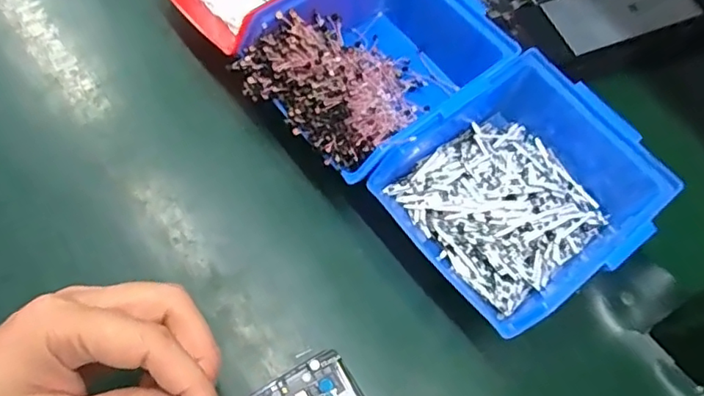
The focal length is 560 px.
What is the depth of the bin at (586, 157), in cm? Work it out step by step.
Edges: (441, 273), (615, 112)
Physical span ~ 14.7 cm
Span in pixels = sqrt((615 - 441)**2 + (273 - 112)**2) = 237 px
Depth = focal length * physical span / span in pixels = 560 * 14.7 / 237 = 34.7 cm
